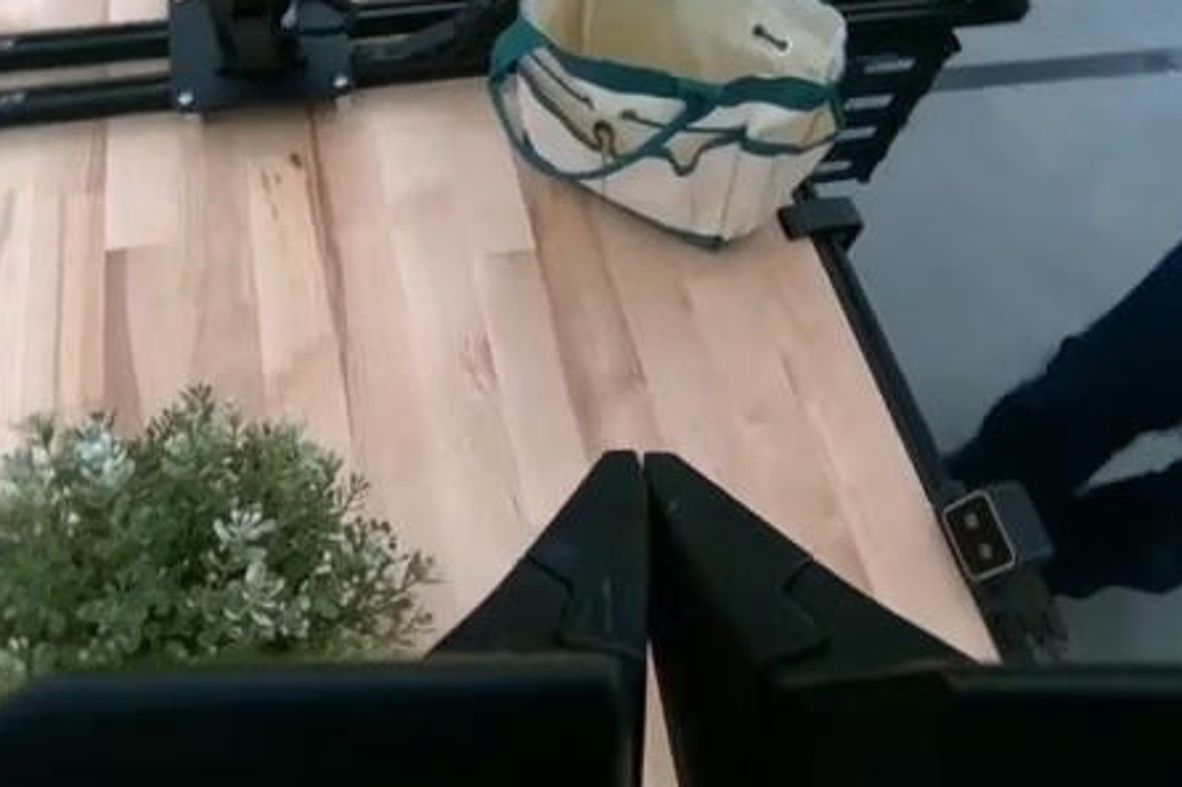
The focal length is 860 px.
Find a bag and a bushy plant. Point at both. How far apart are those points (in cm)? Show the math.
Bag: at (669, 51), depth ≈ 51.3 cm
Bushy plant: at (173, 544), depth ≈ 29.3 cm
Gap in the image plane ≈ 31.4 cm
Depth gap = 51.3 − 29.3 = 22.0 cm
Distance = √(gap in the image plane² + depth gap²) = √(31.4² + 22.0²) = 38.3 cm
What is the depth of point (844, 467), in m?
0.532
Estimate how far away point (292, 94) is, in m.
0.610
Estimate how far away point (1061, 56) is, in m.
2.054
